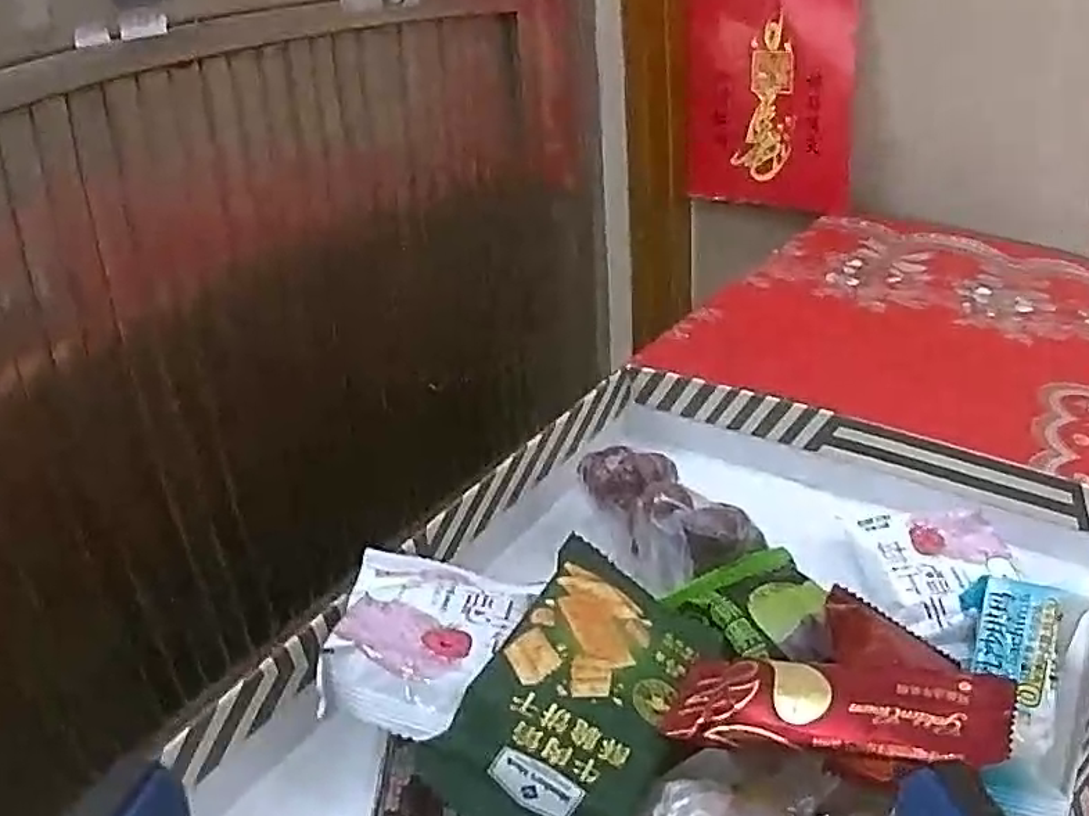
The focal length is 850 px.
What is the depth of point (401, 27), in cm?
52.3
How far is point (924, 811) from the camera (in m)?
0.10
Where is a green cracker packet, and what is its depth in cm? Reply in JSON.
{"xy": [762, 601], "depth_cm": 25.6}
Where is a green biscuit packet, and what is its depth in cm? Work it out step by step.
Pixel: (554, 751)
Edge pixels: (490, 658), (659, 776)
Span in pixels = √((659 − 490)² + (776 − 658)²) = 206 px
Real span ≈ 5.0 cm
Depth = focal length × real span ÷ span in pixels = 850 × 5.0 ÷ 206 = 20.6 cm
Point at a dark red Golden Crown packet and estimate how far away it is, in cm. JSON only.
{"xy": [879, 719], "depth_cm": 18.1}
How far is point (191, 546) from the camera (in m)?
0.51
